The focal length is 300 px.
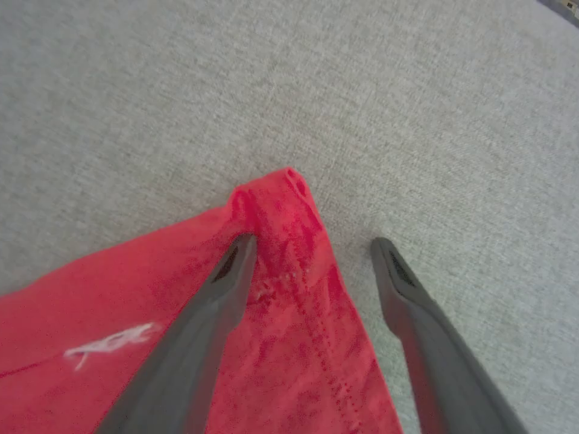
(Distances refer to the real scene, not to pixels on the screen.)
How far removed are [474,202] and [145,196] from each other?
0.126 metres

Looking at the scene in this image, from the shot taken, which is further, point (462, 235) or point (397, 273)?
point (462, 235)

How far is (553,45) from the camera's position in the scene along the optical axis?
12.7 centimetres

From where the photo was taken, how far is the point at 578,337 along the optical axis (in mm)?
121

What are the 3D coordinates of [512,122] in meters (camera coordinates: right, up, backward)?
(0.097, 0.041, -0.123)

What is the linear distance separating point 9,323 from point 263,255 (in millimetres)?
87

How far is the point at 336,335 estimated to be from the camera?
0.352 ft

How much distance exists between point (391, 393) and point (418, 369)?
51 mm

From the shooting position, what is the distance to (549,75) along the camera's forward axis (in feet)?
0.416

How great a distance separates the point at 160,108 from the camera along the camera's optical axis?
4.19 inches

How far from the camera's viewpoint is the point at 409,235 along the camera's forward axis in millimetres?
114

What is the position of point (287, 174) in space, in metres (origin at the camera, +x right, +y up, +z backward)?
(0.000, 0.015, -0.107)

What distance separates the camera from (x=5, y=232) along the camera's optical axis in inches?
3.95

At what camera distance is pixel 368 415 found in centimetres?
10.4

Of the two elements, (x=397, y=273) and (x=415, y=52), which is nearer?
(x=397, y=273)

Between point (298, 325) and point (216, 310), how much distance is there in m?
0.042

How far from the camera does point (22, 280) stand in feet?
0.330

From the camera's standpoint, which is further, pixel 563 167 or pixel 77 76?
pixel 563 167

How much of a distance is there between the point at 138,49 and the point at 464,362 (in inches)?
5.36

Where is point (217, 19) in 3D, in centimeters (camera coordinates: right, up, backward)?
(-2.7, 7.4, -11.1)

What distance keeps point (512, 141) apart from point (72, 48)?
6.91 inches
